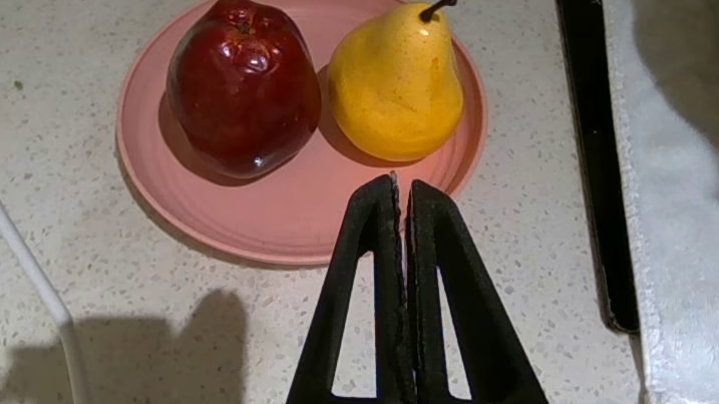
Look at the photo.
So is the spot at pixel (360, 121) further from the camera than 640 mm, would you say? True or false? False.
In this picture, how far from the camera is the spot at pixel (640, 206)? In mm, please. 353
How much extra distance from the camera does the spot at pixel (536, 5) have compared with the spot at pixel (199, 374)? In mm, please. 145
Please give distance of the spot at pixel (359, 139) from the spot at pixel (640, 206). In mm, please. 154
How far apart are the spot at pixel (89, 373) and the spot at pixel (360, 121) in real space, point to point? In mm, please. 179
Give the depth of the spot at pixel (295, 60) relative to the camera. In mm, please. 302
Is the spot at pixel (359, 139) less than 210 mm out from the lens? True or false? False.
How far back from the lens is the spot at pixel (89, 373)? In mm, please. 299
